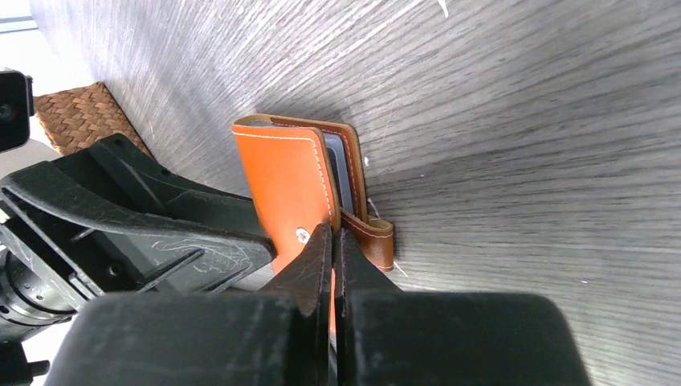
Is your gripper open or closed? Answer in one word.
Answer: Closed
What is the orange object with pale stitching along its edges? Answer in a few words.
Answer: A small wallet or card holder
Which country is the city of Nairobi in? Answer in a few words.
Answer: Kenya
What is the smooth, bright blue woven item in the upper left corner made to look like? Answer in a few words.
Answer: It's brown and basket-like, not blue
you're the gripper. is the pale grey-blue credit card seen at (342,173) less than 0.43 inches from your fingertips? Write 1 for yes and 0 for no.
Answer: 0
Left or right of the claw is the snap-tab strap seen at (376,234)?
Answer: right
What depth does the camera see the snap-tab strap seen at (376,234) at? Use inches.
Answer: 5.5
